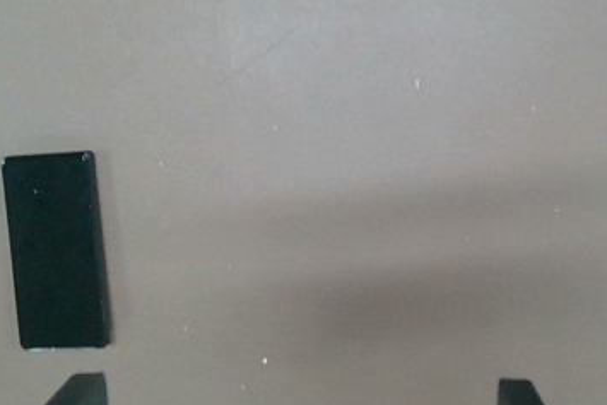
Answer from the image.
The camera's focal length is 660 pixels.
depth to the black phone ... 513mm
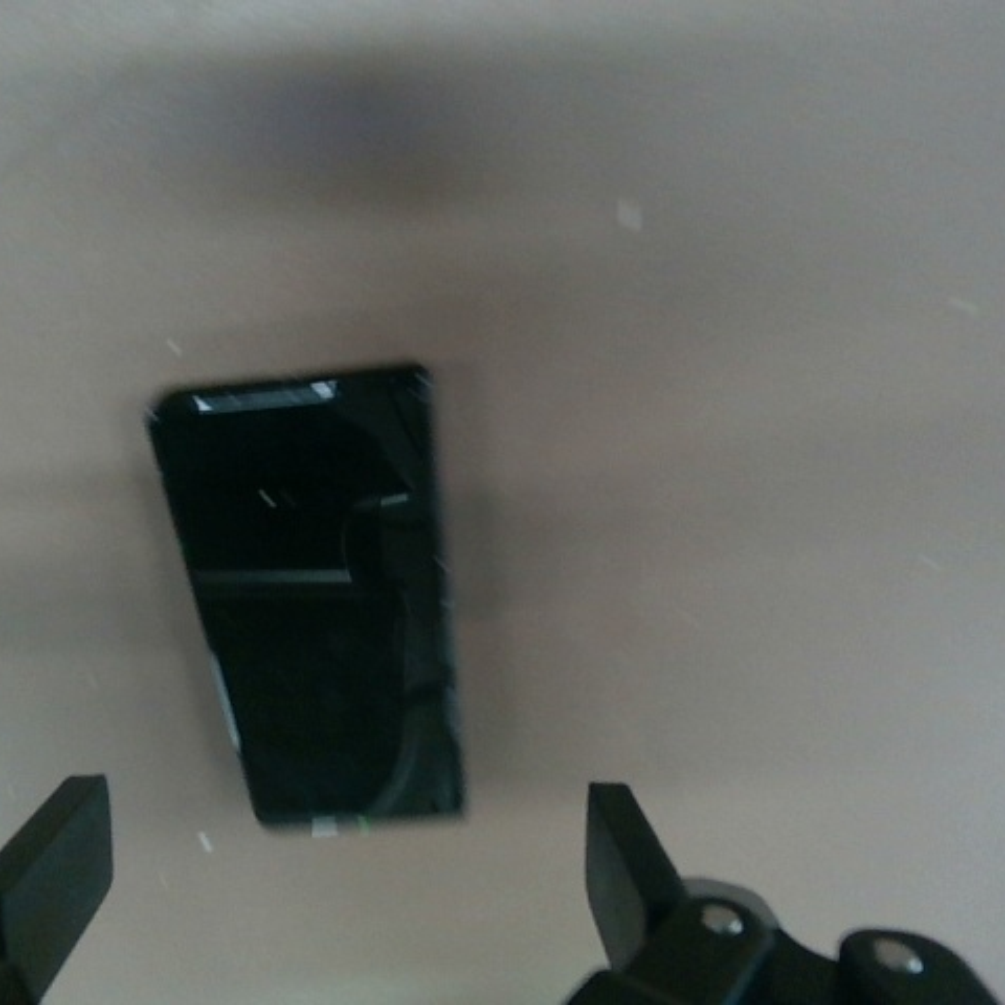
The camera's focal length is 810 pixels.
depth to the black phone ... 209mm
